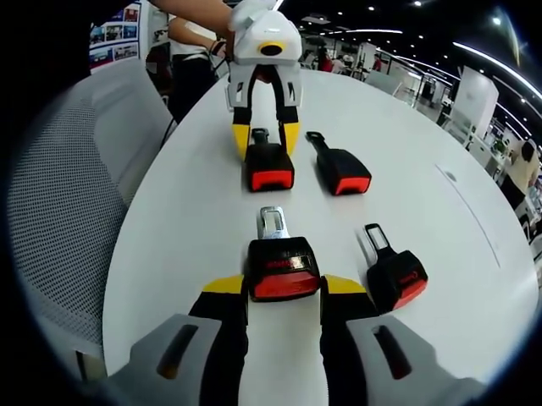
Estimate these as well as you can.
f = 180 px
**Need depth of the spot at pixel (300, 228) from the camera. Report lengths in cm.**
The photo places the spot at pixel (300, 228) at a depth of 17.7 centimeters.

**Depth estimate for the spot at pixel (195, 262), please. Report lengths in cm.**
Relative to the camera, the spot at pixel (195, 262) sits at a depth of 14.3 centimeters.

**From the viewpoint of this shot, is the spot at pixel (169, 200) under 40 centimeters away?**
yes

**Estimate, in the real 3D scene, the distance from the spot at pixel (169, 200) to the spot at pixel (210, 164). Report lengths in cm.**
distance from the spot at pixel (169, 200) to the spot at pixel (210, 164) is roughly 8.2 centimeters

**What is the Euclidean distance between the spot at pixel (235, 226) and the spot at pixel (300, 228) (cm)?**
The Euclidean distance from the spot at pixel (235, 226) to the spot at pixel (300, 228) measures 6.4 centimeters.

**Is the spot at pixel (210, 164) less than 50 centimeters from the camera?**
yes

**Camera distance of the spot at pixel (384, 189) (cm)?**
The depth of the spot at pixel (384, 189) is 23.3 centimeters.

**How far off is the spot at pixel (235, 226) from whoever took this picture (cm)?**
In this image, the depth of the spot at pixel (235, 226) is roughly 17.4 centimeters.

